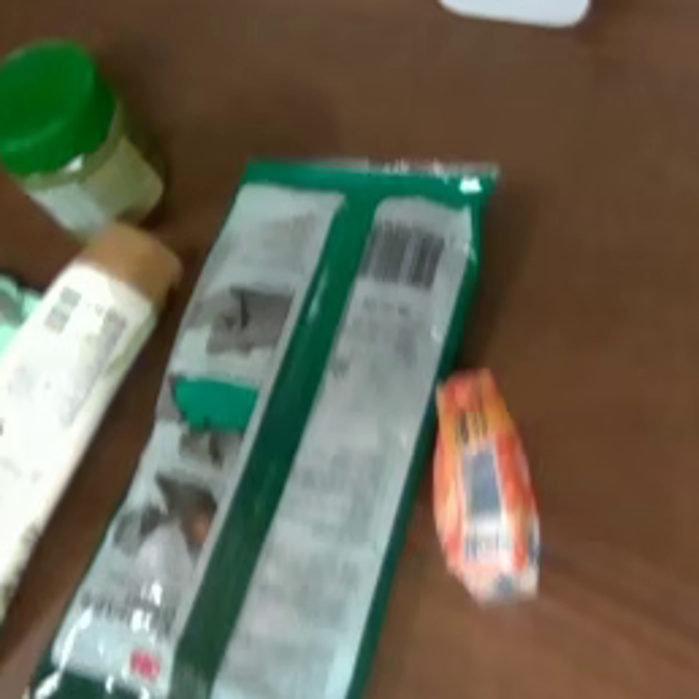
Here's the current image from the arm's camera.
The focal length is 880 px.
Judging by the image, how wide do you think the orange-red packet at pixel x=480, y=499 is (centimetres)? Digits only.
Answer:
3
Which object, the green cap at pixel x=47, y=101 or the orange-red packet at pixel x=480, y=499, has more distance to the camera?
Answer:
green cap
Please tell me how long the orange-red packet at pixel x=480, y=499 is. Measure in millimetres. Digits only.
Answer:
85
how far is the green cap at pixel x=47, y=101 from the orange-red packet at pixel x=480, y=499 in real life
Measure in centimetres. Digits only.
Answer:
28
